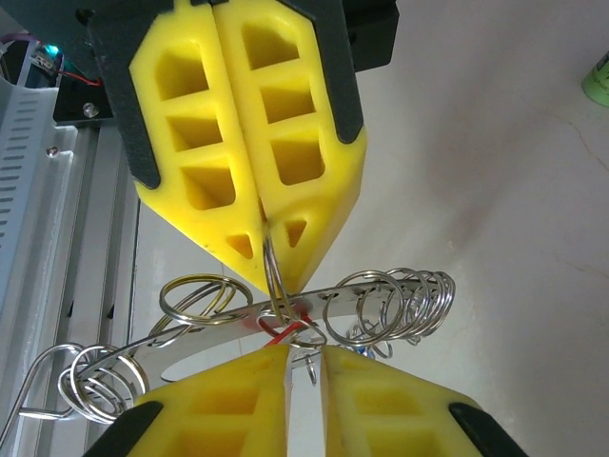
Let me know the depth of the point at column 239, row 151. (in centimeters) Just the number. 7.8
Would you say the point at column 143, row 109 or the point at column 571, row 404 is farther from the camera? point at column 571, row 404
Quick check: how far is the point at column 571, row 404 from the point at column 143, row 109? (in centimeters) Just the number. 31.1
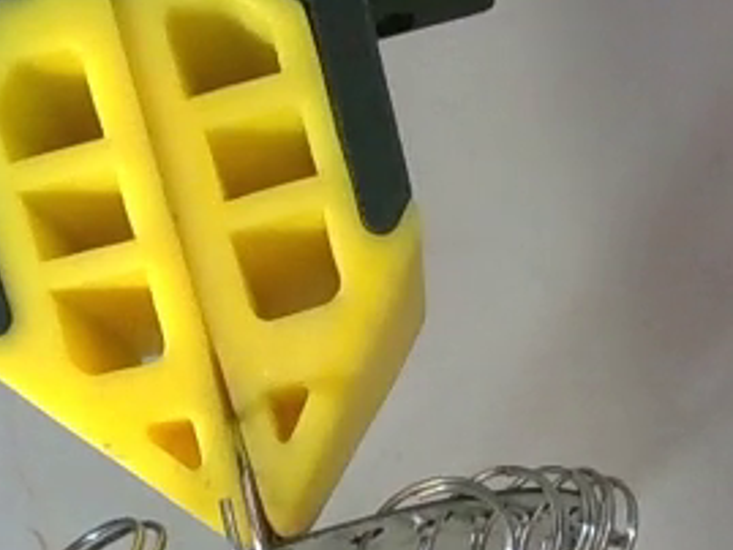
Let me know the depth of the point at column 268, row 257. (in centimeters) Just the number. 11.6
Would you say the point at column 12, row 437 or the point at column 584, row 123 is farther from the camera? point at column 584, row 123
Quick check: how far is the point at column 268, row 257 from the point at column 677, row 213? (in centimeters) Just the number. 28.8
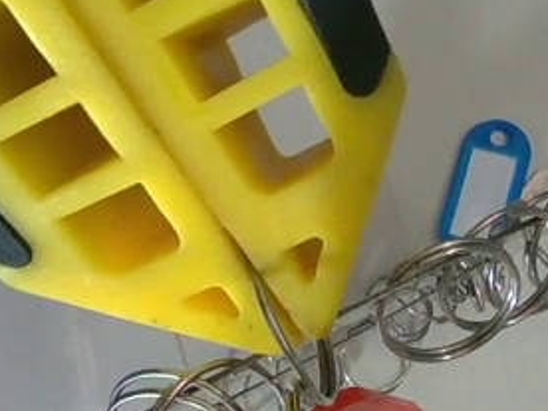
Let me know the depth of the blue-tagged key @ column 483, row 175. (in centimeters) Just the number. 25.3
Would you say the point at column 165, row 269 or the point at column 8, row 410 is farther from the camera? point at column 8, row 410
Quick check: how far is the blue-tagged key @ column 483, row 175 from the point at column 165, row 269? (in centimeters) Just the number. 18.3
